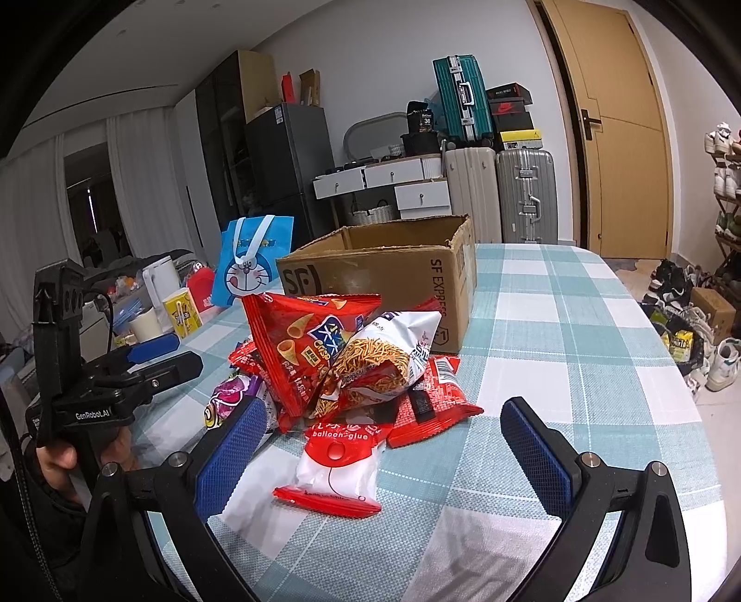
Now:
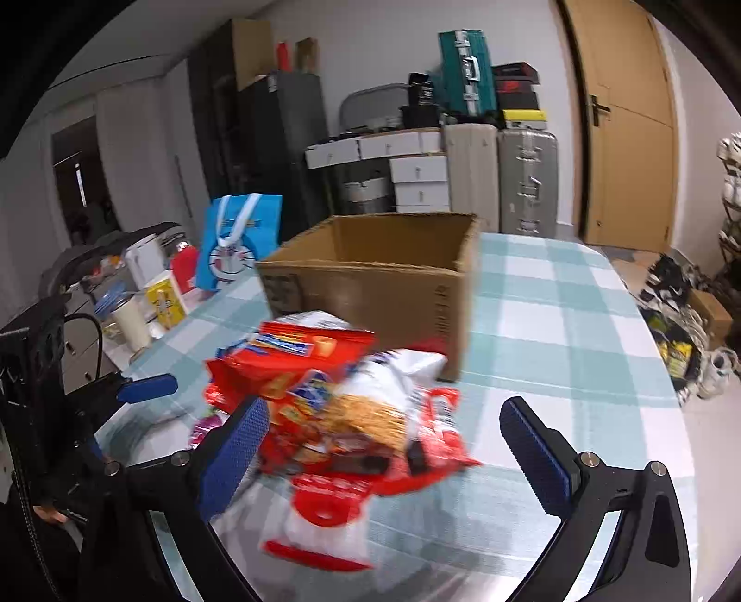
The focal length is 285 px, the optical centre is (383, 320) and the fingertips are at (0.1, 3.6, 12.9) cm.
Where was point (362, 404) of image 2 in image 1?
[371, 344]
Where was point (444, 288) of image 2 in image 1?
[439, 262]
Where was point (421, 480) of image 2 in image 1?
[427, 428]
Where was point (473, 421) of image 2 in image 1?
[473, 383]
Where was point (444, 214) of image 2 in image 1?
[439, 217]
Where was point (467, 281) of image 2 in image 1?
[459, 257]
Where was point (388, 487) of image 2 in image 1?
[397, 435]
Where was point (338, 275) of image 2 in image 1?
[349, 262]
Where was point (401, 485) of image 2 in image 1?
[408, 432]
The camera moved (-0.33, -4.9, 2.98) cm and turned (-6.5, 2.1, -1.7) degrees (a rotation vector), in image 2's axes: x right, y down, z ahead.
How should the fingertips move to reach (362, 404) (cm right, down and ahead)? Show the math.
In image 1: (371, 344)
Lens distortion: small
Without the rotation = (371, 344) rotated by (6.5, -2.1, 1.7) degrees = (360, 311)
Parallax in y = 311 − 404 = -93 px
Pixels from centre = 311 − 320 = -9 px
Depth = (focal length × move down − pixels from centre × move ahead) / parallax = (285 × (-4.9) − (-9) × 2.98) / (-93) = (-1396.5 − (-26.82)) / (-93) = -1369.68 / (-93) = 14.7 cm
Right of the camera ≈ -1.1 cm
Down from the camera ≈ 4.5 cm
From the fingertips = (right, down, depth) − fingertips = (-1.1, 4.5, 14.7) − (0.1, 3.6, 12.9) = (-1.2, 0.9, 1.8) cm
Between the fingers? no
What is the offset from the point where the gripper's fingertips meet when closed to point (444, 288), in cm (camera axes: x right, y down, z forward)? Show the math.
In image 1: (439, 262)
Lens distortion: small
Without the rotation = (439, 262) rotated by (6.5, -2.1, 1.7) degrees = (432, 229)
Parallax in y = 229 − 288 = -59 px
Pixels from centre = 229 − 320 = -91 px
Depth = (focal length × move down − pixels from centre × move ahead) / parallax = (285 × (-4.9) − (-91) × 2.98) / (-59) = (-1396.5 − (-271.18)) / (-59) = -1125.32 / (-59) = 19.1 cm
Right of the camera = (x − centre x) × depth / focal length = (444 − 383) × 19.1 / 285 = 4.1 cm
Down from the camera = (y − centre y) × depth / focal length = (288 − 320) × 19.1 / 285 = -2.1 cm
From the fingertips = (right, down, depth) − fingertips = (4.1, -2.1, 19.1) − (0.1, 3.6, 12.9) = (4.0, -5.7, 6.2) cm
Between the fingers? no
